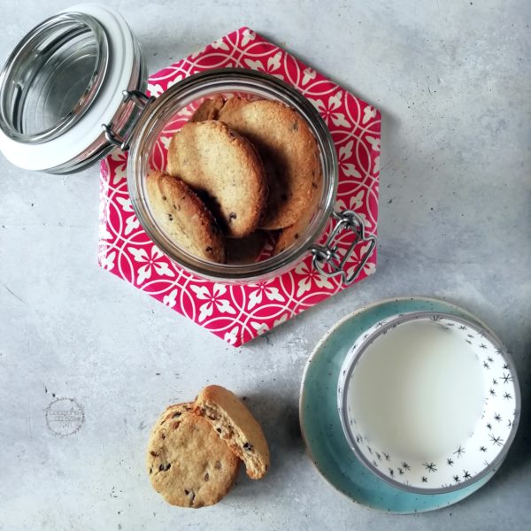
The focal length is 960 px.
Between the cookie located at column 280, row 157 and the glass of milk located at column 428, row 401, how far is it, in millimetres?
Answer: approx 165 mm
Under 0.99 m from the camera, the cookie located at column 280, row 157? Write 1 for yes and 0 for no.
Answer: 1
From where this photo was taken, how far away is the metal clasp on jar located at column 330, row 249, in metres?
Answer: Close to 0.554 m.
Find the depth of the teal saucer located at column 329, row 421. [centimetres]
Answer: About 57.9 cm.
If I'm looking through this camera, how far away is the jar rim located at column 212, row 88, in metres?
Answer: Around 0.538 m.
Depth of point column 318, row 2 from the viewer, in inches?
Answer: About 23.2 in from the camera.
